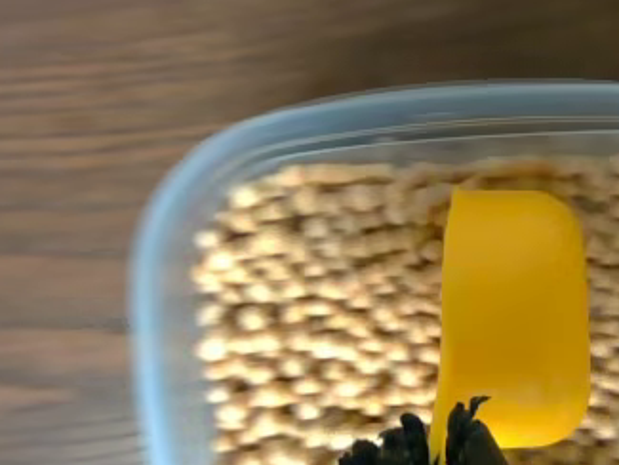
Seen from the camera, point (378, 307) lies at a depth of 15.5 cm.
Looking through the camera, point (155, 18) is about 22.5 cm away.
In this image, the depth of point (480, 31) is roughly 20.9 cm.
